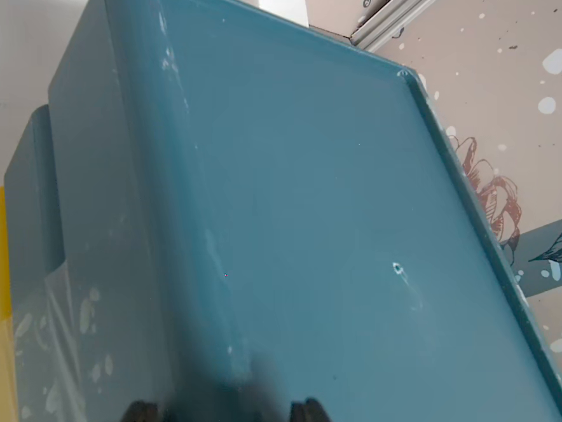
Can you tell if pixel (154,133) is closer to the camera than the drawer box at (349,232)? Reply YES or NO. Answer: YES
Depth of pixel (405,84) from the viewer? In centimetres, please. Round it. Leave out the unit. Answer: 25
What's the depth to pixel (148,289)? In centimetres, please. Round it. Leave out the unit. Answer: 10
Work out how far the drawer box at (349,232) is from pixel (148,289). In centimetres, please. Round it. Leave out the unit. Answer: 9
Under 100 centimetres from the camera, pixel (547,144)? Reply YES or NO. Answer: YES
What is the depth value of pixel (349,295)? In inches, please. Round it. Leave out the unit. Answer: 6
